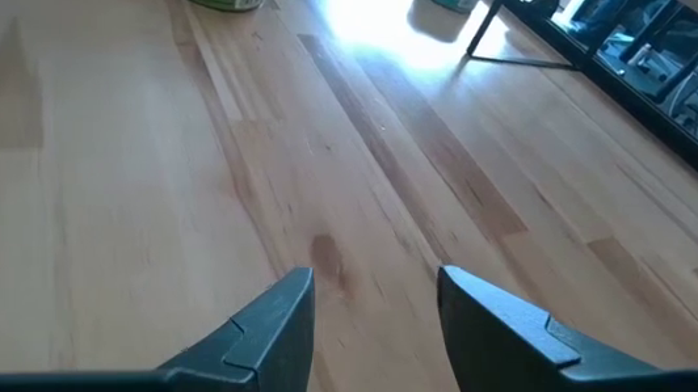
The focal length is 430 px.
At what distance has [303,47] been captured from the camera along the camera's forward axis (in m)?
0.354

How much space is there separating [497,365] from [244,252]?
0.477ft

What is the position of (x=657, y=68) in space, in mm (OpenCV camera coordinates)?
(2301, -947, 3209)

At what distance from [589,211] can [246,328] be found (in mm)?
335

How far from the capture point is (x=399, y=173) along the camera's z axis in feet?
0.924

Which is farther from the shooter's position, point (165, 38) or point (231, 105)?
point (165, 38)

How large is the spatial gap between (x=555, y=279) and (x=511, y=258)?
0.031 meters

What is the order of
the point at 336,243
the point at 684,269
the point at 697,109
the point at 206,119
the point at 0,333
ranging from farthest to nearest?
the point at 697,109 > the point at 684,269 > the point at 206,119 > the point at 336,243 > the point at 0,333

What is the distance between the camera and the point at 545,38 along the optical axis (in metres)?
0.610

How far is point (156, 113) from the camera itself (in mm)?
242

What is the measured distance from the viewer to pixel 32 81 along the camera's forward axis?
0.740 feet

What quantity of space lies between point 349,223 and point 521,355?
171 millimetres

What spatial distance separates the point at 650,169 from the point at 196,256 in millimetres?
445

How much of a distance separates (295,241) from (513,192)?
0.181 meters

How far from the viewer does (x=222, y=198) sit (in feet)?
0.707

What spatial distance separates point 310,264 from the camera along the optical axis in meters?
0.206

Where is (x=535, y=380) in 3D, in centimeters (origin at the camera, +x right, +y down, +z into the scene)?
(2.8, 2.8, 6.3)

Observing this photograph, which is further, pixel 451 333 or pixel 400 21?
pixel 400 21

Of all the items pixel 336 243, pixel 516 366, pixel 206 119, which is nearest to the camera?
pixel 516 366

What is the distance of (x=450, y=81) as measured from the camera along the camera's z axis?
0.406 metres

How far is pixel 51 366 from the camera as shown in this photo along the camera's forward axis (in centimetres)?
14.0

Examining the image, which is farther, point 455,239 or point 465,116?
point 465,116

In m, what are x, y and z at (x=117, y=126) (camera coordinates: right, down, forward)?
(-0.123, -0.037, 0.225)
